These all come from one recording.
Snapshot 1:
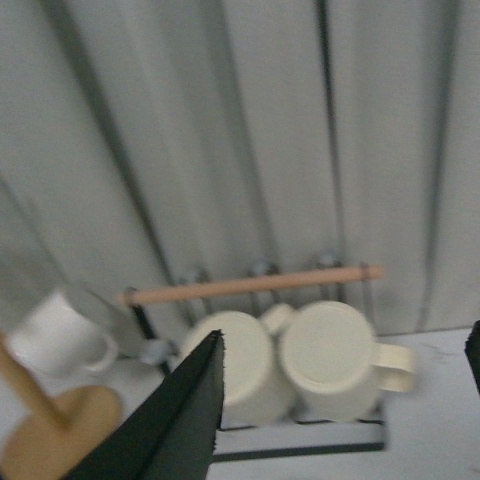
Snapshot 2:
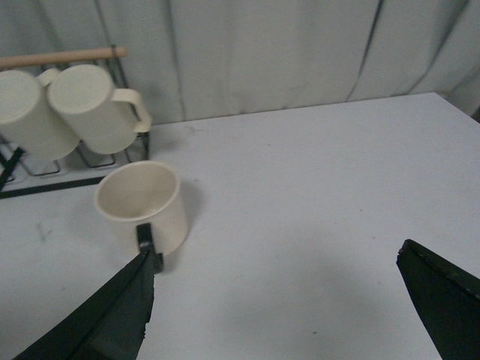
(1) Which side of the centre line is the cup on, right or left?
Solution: left
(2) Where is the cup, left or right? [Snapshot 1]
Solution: right
